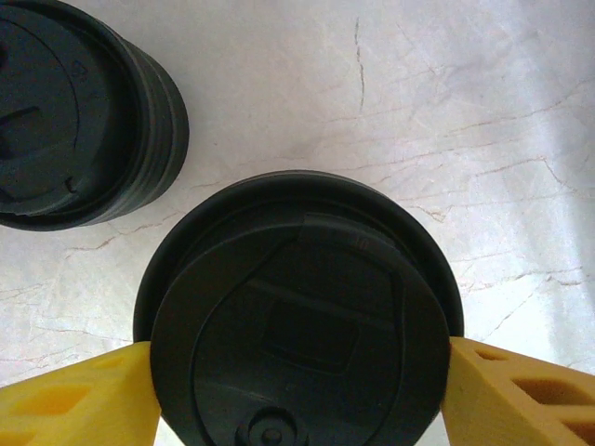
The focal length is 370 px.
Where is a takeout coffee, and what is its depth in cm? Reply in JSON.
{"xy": [297, 317], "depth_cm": 8.2}
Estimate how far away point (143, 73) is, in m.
0.14
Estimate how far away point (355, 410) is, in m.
0.09
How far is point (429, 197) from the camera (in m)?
0.20
